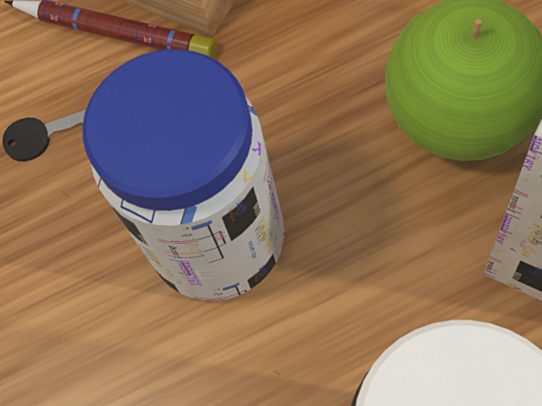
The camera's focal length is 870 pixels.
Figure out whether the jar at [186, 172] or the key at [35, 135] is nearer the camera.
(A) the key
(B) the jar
B
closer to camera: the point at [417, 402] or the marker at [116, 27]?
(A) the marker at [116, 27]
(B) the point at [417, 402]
B
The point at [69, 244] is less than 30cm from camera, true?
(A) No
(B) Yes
A
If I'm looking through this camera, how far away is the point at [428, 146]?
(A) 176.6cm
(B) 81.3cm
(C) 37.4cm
C
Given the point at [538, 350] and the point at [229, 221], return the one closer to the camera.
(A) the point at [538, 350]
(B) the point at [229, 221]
A
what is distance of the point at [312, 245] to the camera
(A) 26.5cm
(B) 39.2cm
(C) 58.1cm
B
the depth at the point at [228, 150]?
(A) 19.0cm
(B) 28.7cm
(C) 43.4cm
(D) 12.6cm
B
